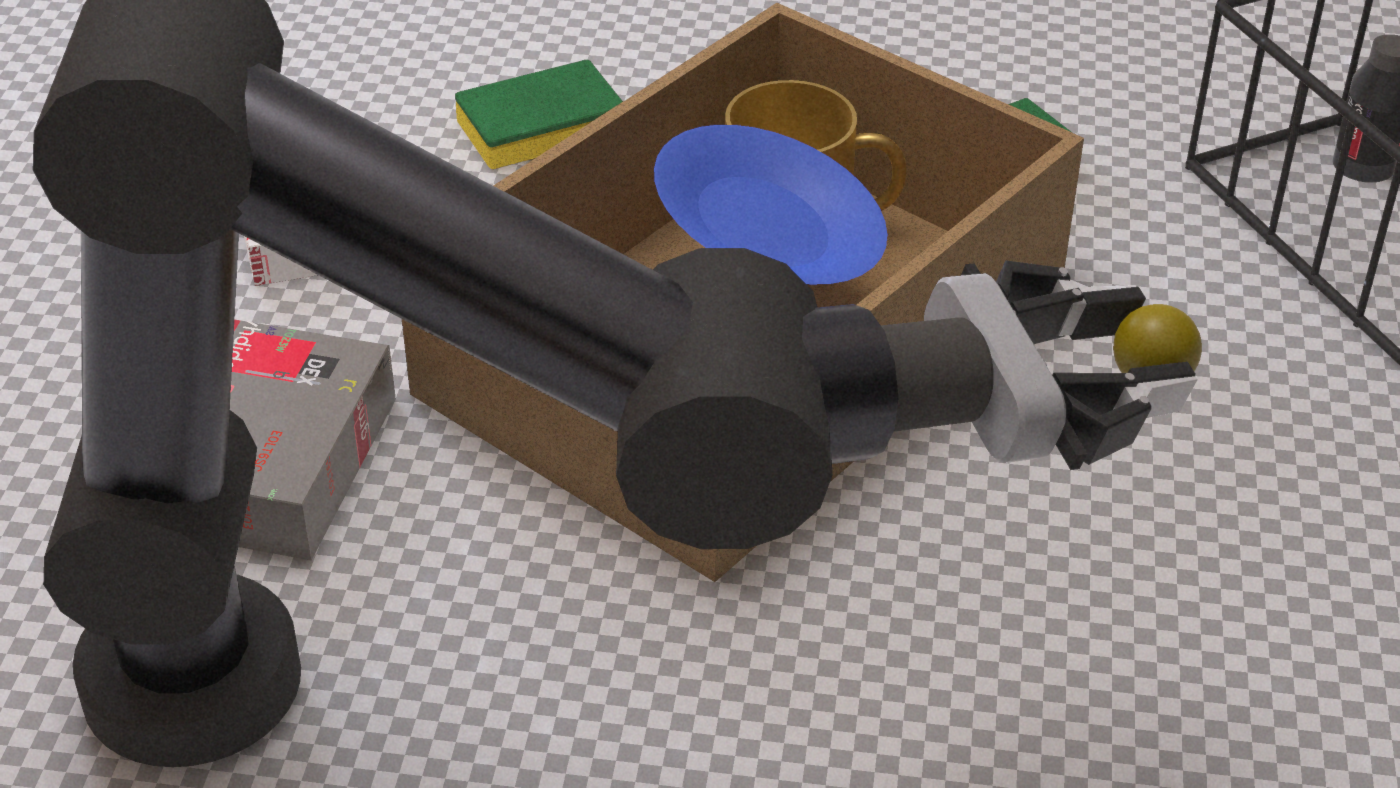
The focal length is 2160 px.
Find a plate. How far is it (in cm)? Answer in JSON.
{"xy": [771, 201], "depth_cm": 141.8}
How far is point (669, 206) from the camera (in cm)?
135.2
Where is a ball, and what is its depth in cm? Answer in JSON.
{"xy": [1156, 338], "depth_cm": 104.3}
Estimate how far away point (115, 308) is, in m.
1.003
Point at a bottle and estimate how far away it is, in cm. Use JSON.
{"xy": [1378, 107], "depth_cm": 155.5}
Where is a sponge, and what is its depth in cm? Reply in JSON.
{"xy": [532, 111], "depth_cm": 161.4}
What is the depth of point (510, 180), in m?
1.391
